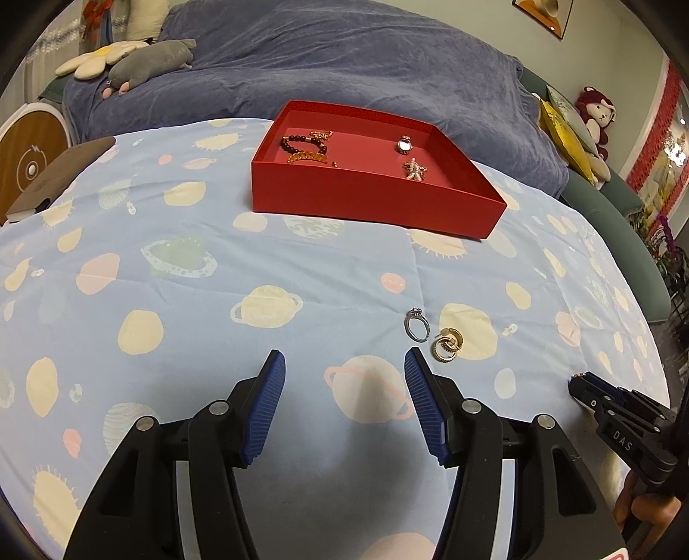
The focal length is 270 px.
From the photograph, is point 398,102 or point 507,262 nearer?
point 507,262

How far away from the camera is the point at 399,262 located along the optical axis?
0.704ft

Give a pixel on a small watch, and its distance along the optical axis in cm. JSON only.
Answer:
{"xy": [405, 144], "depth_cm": 35.5}

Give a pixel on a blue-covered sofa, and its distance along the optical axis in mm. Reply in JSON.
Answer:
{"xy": [344, 63], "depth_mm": 823}

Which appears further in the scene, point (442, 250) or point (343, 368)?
point (442, 250)

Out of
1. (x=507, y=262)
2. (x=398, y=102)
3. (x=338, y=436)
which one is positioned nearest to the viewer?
(x=338, y=436)

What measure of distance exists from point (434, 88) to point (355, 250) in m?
1.148

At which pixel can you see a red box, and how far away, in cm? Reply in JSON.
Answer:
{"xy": [370, 203], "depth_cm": 22.1}

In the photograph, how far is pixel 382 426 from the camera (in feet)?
0.435

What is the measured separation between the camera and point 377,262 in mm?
209

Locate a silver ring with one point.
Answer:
[417,325]

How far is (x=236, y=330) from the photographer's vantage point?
0.150m

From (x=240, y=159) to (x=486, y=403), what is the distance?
341 millimetres

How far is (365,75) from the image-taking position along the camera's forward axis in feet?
2.748

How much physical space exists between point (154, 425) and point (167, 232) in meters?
0.178

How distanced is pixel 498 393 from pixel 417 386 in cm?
10.1

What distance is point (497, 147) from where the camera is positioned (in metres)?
0.783

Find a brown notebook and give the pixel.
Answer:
(55, 175)

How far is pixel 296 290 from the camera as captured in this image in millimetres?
177

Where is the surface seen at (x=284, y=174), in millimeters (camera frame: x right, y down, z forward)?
(-48, -91, 192)

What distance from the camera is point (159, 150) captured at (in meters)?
0.265

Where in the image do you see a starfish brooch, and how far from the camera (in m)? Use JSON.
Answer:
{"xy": [415, 169], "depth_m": 0.304}

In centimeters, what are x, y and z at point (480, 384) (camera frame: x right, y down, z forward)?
(9.2, 6.5, 15.9)
